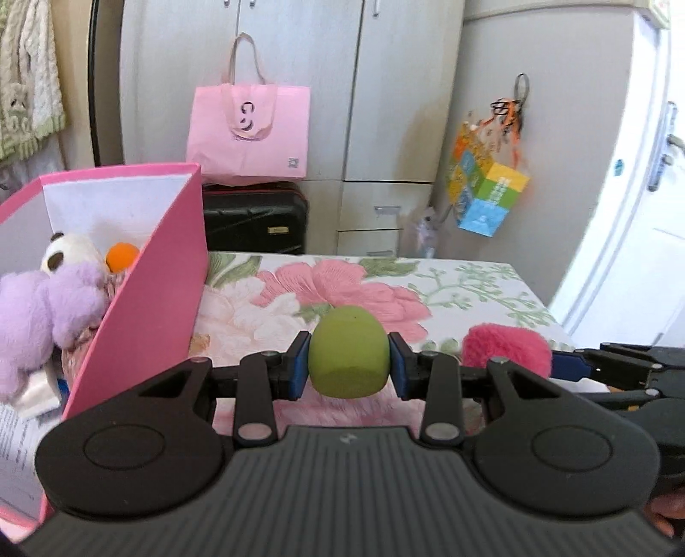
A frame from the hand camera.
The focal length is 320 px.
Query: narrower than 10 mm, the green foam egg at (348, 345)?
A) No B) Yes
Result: A) No
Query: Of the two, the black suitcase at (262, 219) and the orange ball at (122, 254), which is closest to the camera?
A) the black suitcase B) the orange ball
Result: B) the orange ball
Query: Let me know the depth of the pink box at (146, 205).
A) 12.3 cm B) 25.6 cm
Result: B) 25.6 cm
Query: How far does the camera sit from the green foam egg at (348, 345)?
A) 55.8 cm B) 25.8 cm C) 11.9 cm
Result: C) 11.9 cm
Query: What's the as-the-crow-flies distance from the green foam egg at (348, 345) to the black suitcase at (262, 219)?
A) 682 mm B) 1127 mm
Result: A) 682 mm
